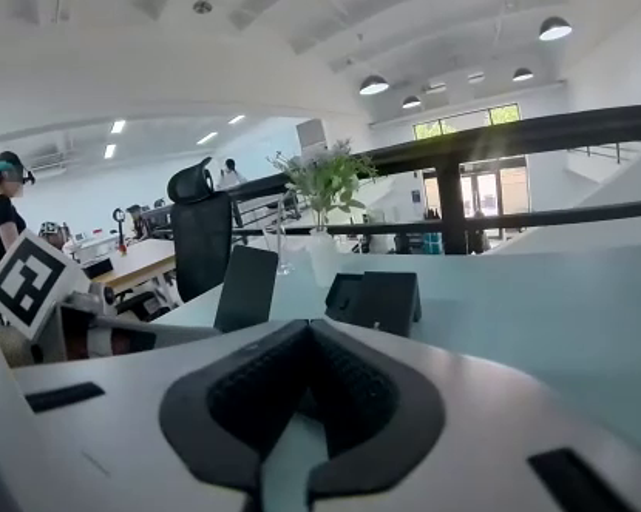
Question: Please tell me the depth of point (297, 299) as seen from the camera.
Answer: 50.2 centimetres, roughly.

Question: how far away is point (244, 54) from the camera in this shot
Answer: It's about 295.4 centimetres away.

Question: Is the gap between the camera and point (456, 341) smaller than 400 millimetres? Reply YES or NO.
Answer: YES

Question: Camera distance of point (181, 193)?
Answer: Point (181, 193) sits about 91.4 centimetres away.

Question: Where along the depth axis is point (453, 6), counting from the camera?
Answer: 217.6 centimetres from the camera.

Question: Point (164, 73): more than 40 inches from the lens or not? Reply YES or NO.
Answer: YES

